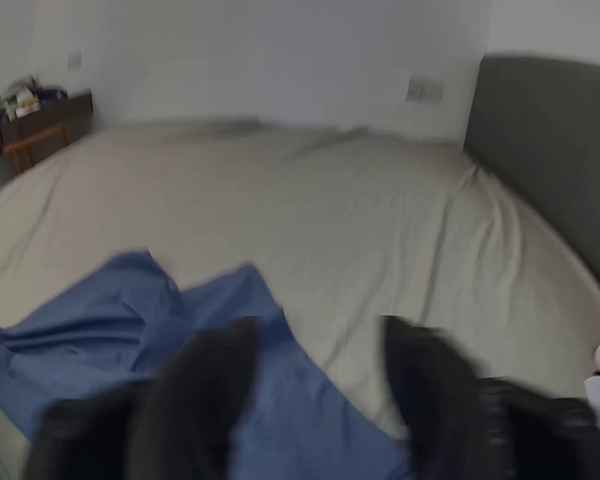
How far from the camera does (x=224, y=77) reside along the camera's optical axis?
108.2 cm

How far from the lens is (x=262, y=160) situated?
77.8 cm

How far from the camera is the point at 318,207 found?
56.6 cm

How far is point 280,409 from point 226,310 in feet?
0.506

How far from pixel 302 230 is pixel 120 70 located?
5.153ft

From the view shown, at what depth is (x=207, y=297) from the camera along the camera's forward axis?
0.363 metres

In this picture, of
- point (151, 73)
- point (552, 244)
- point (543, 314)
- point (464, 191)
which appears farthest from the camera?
point (151, 73)

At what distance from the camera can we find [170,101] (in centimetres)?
119.0

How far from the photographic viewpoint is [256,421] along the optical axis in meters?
0.231

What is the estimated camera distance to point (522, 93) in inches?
21.77

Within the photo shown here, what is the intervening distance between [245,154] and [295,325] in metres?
0.645

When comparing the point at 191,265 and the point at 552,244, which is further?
the point at 552,244

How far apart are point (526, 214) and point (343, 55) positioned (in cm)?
97.9

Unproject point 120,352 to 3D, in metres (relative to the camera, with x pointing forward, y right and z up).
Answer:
(0.276, -0.238, -0.154)

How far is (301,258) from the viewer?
0.436m

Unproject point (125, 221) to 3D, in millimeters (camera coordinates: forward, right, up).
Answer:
(501, -390, 30)

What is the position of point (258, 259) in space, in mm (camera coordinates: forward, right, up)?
(433, -70, -33)

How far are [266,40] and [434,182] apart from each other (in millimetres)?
970

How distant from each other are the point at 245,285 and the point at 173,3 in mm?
1452

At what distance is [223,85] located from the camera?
3.640ft

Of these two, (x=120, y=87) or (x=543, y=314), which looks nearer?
(x=543, y=314)

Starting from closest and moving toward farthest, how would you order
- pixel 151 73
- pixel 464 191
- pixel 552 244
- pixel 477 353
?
pixel 477 353
pixel 552 244
pixel 464 191
pixel 151 73

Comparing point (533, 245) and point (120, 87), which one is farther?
point (120, 87)
